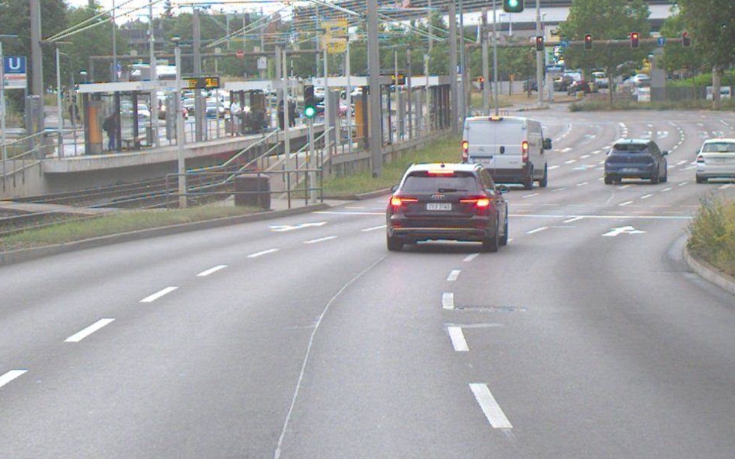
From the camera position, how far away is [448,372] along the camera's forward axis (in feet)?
62.3

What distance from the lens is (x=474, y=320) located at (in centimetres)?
2502

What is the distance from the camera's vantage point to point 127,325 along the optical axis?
23.7 m

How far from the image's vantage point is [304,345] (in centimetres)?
2123

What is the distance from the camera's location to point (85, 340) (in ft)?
70.9

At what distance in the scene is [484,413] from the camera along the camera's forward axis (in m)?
15.8
